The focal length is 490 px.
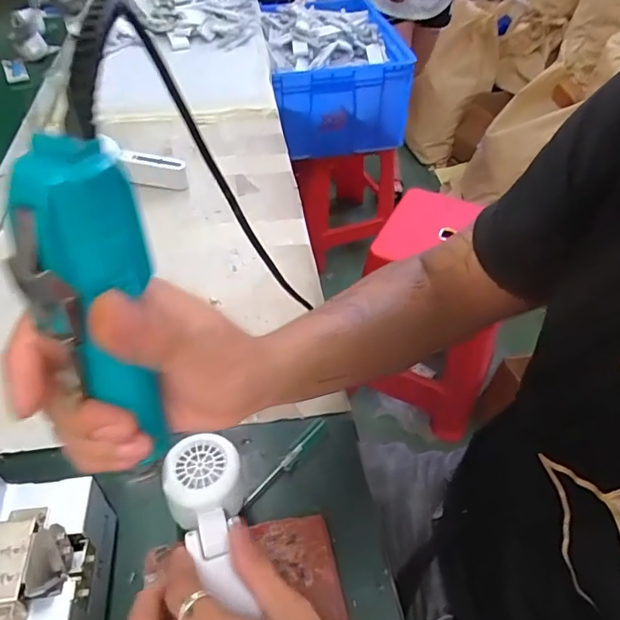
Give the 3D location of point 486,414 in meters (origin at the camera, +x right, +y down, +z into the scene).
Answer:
(0.394, 0.231, 1.103)

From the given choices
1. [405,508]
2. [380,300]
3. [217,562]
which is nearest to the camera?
[217,562]

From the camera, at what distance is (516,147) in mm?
1595

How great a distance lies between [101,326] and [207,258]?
0.455m

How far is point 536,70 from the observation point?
2125 mm

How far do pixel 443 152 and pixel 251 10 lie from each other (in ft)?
3.887

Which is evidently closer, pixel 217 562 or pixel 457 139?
pixel 217 562

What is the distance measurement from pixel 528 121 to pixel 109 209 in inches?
66.98

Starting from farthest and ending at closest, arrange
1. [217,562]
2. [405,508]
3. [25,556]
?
[405,508], [217,562], [25,556]

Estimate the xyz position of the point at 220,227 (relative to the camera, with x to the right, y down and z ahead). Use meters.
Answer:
(-0.122, -0.112, 0.652)

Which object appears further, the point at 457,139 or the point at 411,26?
the point at 457,139

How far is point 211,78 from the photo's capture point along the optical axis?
43.80 inches

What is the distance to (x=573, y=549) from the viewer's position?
0.319m

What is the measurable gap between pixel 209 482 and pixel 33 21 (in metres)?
1.167

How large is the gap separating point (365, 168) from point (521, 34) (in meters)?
1.013

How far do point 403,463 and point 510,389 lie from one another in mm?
570

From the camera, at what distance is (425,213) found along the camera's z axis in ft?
3.664

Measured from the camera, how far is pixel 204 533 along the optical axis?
0.341m

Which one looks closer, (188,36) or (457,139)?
(188,36)

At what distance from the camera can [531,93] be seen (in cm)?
161.3

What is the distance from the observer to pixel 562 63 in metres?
1.596

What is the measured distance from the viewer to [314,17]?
4.299 ft

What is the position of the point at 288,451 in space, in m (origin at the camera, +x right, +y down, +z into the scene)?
(-0.019, 0.125, 0.437)
